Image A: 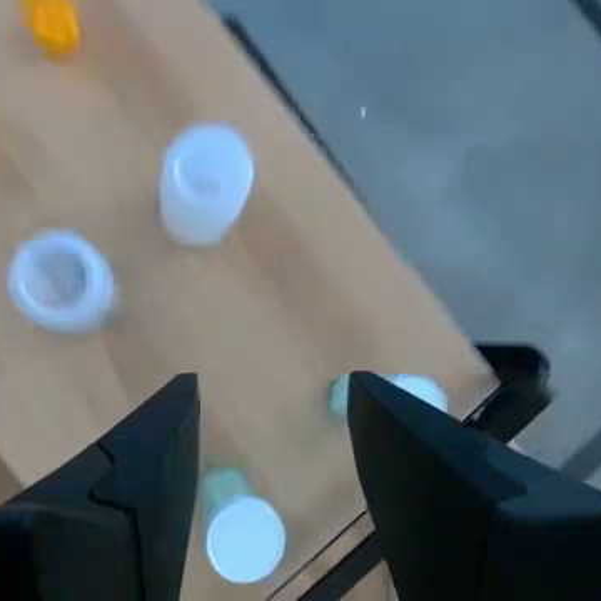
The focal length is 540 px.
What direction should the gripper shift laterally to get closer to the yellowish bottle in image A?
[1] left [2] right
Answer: 1
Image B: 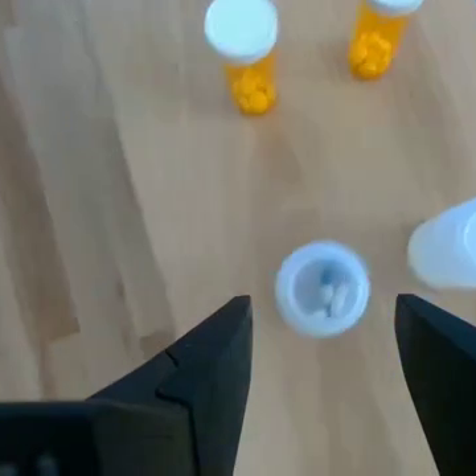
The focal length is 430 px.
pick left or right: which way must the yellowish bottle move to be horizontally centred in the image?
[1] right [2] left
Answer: 2
